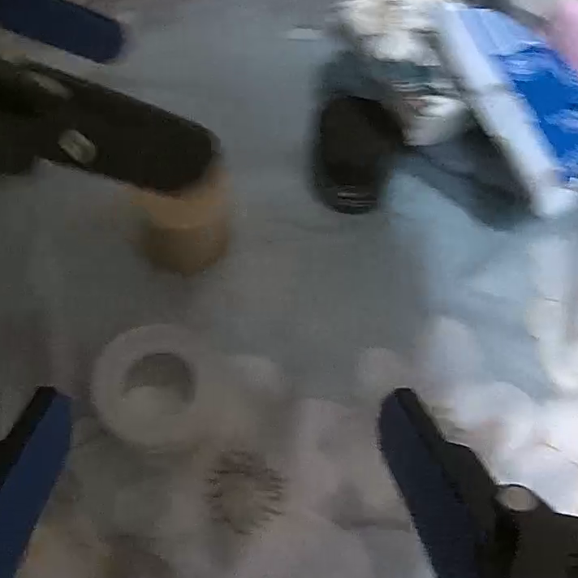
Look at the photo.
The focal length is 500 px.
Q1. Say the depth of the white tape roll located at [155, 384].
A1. around 6.4 inches

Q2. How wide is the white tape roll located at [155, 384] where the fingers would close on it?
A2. around 1.7 inches

